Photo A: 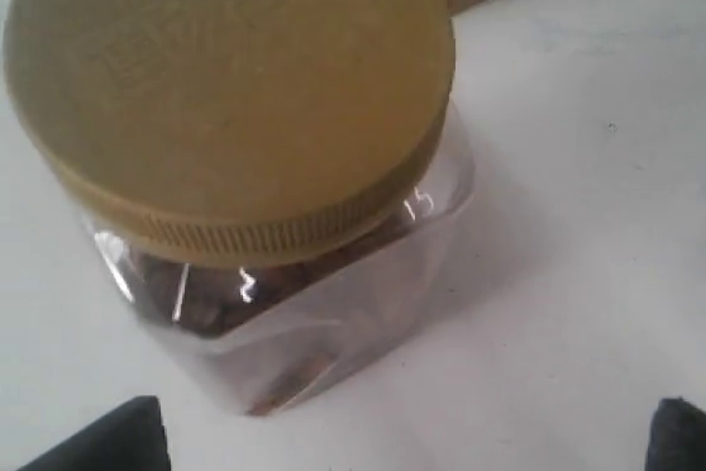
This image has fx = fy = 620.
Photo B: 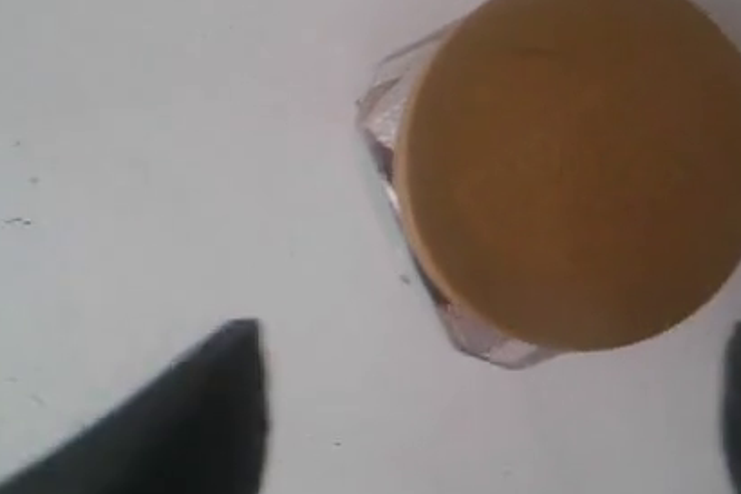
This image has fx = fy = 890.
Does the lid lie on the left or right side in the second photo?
right
